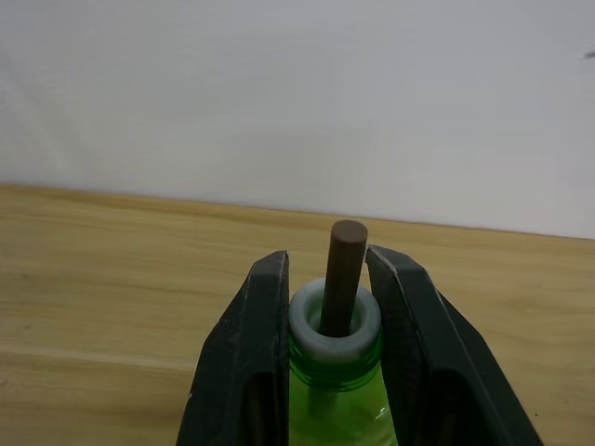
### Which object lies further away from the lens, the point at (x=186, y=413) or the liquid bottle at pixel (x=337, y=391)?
The liquid bottle at pixel (x=337, y=391)

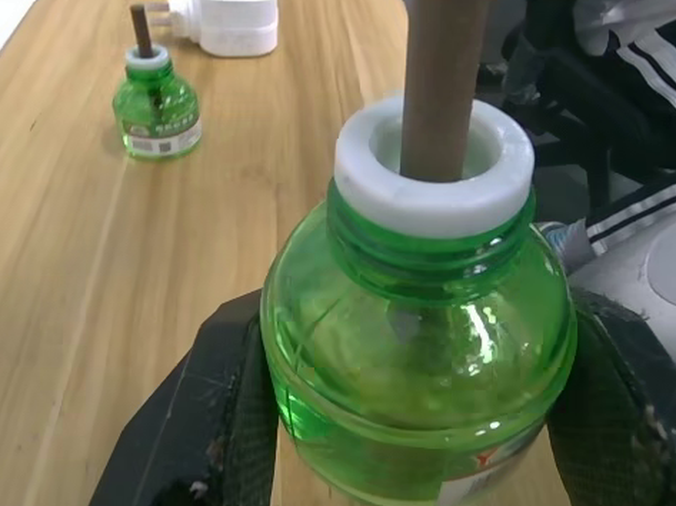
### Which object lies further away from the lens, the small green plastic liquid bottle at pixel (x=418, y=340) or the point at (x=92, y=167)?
The point at (x=92, y=167)

